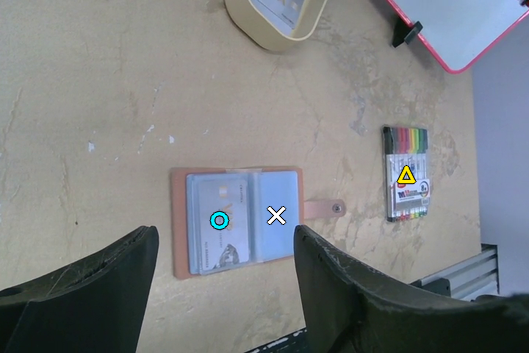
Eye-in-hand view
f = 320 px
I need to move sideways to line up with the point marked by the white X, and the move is 1.8 inches right.
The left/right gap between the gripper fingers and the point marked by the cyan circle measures 0.5 inches left.
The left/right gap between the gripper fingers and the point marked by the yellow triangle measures 10.1 inches right.
